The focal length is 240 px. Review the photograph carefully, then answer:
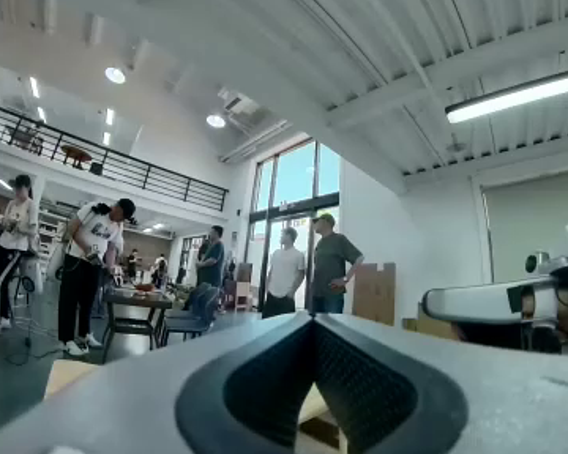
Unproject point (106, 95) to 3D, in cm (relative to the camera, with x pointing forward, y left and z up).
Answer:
(523.6, 500.6, 344.9)

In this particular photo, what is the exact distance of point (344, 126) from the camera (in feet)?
6.63

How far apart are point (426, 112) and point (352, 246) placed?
1548 mm

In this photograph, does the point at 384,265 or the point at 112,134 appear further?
the point at 112,134

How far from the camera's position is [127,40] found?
4.38m

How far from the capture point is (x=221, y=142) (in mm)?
7481

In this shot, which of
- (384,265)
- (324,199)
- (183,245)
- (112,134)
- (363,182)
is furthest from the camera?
(183,245)

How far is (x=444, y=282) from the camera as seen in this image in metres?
2.76

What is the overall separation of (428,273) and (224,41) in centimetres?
347.6

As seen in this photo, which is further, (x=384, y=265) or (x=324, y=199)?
(x=324, y=199)

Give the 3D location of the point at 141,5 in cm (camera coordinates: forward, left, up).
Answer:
(98.2, 91.5, 130.0)

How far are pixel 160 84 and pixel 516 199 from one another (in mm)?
8587

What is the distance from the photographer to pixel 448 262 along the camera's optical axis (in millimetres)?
2756

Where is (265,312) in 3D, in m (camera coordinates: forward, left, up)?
(2.750, 0.217, -1.002)

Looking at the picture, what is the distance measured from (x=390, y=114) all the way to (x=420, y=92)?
593 millimetres

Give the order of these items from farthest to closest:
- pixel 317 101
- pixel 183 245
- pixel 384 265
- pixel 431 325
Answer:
pixel 183 245, pixel 384 265, pixel 431 325, pixel 317 101

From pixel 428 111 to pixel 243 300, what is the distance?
5.54 metres

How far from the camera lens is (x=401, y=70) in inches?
58.03

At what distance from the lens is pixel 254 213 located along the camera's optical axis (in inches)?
262.59

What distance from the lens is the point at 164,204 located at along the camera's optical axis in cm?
633.4

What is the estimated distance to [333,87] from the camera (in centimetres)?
178.4

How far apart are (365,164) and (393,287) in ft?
5.75

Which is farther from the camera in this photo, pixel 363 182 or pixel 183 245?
pixel 183 245
